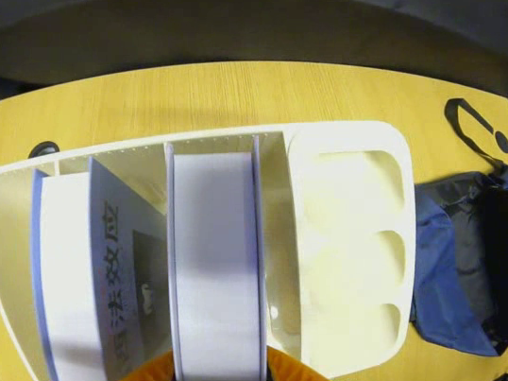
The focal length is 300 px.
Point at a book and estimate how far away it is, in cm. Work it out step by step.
Pixel: (217, 298)
Opposite edges: (170, 308), (266, 303)
Apparent size = √((266 − 170)² + (308 − 303)²) = 96 px
True size ≈ 3.7 cm
Distance from the camera = focal length × true size ÷ apparent size = 300 × 3.7 ÷ 96 = 11.6 cm
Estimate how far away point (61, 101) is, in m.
0.364
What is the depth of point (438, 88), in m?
0.419
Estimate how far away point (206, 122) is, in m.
0.374
